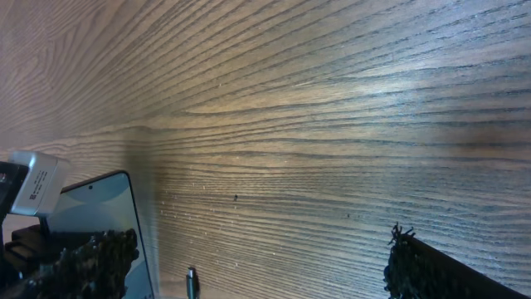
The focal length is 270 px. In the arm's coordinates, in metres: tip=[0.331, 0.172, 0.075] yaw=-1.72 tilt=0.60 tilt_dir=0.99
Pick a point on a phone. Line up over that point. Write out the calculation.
Phone: pixel (94, 208)
Where the gripper would land: (336, 183)
Gap right in the picture ≈ -0.185 m
Gap up in the picture ≈ -0.039 m
Picture right, in the arm's axes = (cos(yaw), sin(yaw)) = (cos(-1.72), sin(-1.72)) = (-0.149, -0.989)
Picture up, in the arm's axes = (-sin(yaw), cos(yaw)) = (0.989, -0.149)
Move = gap right · picture right + gap up · picture up = -0.185 · (-0.149, -0.989) + (-0.039) · (0.989, -0.149) = (-0.011, 0.189) m
Target = tip + move = (0.331, 0.172) + (-0.011, 0.189) = (0.320, 0.361) m
Length of the move = √((-0.011)² + 0.189²) = 0.189 m
Lined up to begin with (within 0.02 m)? 0.189 ≥ 0.02, so no
